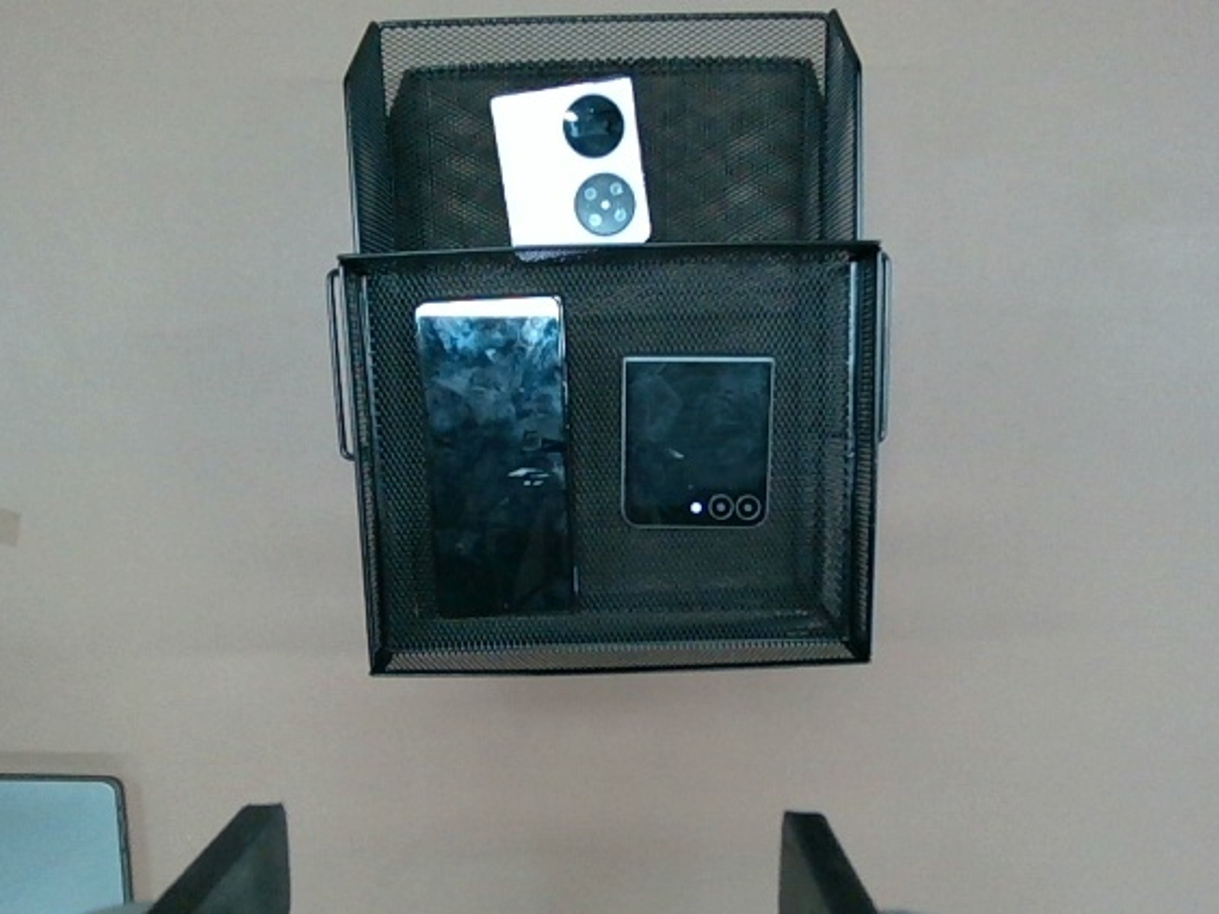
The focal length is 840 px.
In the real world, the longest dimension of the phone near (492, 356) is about 15.3 cm.
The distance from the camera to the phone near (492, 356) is 40.2 cm.
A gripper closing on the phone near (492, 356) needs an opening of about 6.7 cm.
